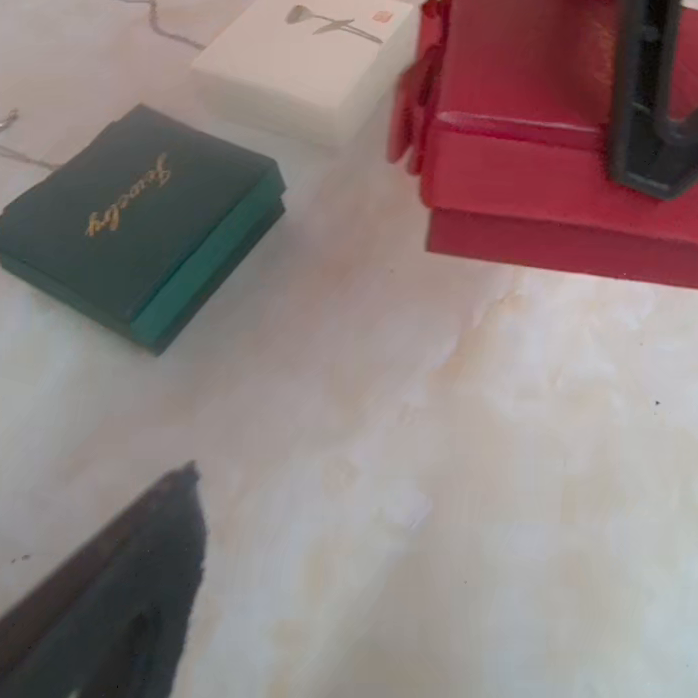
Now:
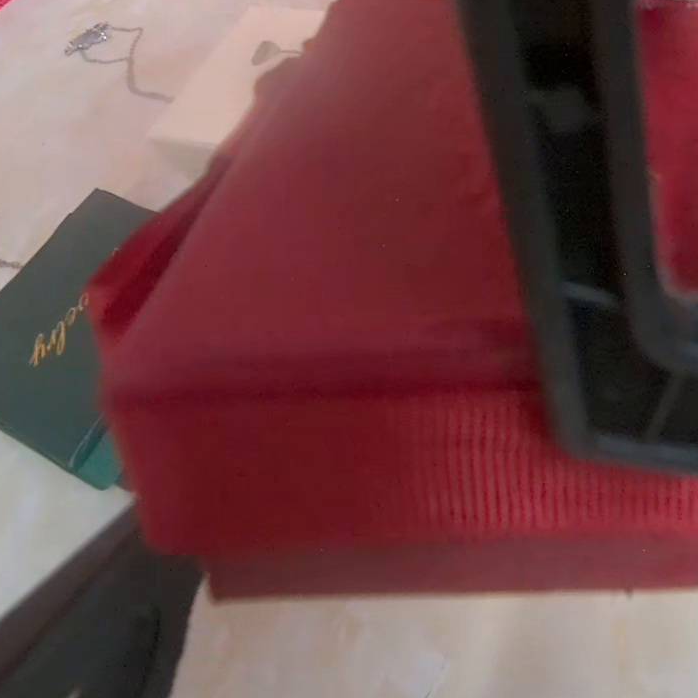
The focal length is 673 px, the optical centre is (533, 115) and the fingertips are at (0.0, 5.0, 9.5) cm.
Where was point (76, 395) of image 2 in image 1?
[127, 267]
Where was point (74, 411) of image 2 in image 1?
[125, 280]
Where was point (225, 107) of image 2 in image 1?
[263, 53]
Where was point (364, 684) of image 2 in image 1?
[362, 512]
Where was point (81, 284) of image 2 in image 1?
[135, 175]
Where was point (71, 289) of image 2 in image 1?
[124, 179]
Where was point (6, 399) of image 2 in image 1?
[57, 263]
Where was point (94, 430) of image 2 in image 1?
[148, 292]
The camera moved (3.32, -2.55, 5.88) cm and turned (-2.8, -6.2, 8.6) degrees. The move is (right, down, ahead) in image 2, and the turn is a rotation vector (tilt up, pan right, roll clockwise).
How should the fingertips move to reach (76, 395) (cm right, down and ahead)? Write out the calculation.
Same point in image 1: (127, 267)
Lens distortion: small
Without the rotation = (127, 267) rotated by (2.8, 6.2, -8.6) degrees = (247, 275)
Disparity in x = 247 - 76 = 171 px
Pixels from centre = 247 - 533 = -286 px
Depth = (focal length · move right - pixels from centre · move ahead) / disparity = (673 · 3.32 - (-286) · 5.88) / 171 = (2234.36 - (-1681.68)) / 171 = 3916.04 / 171 = 22.9 cm
Right of the camera ≈ -15.6 cm
Down from the camera ≈ 8.9 cm
Offset = (right, down, depth) - fingertips = (-15.6, 8.9, 22.9) - (0.0, 5.0, 9.5) = (-15.6, 3.9, 13.4) cm
Between the fingers? no
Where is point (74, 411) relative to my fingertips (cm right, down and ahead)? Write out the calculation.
Same point in image 1: (125, 280)
Lens distortion: small
Without the rotation = (125, 280) rotated by (2.8, 6.2, -8.6) degrees = (247, 287)
Disparity in x = 247 - 74 = 173 px
Pixels from centre = 247 - 533 = -286 px
Depth = (focal length · move right - pixels from centre · move ahead) / disparity = (673 · 3.32 - (-286) · 5.88) / 173 = (2234.36 - (-1681.68)) / 173 = 3916.04 / 173 = 22.6 cm
Right of the camera ≈ -15.4 cm
Down from the camera ≈ 9.3 cm
Offset = (right, down, depth) - fingertips = (-15.4, 9.3, 22.6) - (0.0, 5.0, 9.5) = (-15.4, 4.3, 13.1) cm
Between the fingers? no
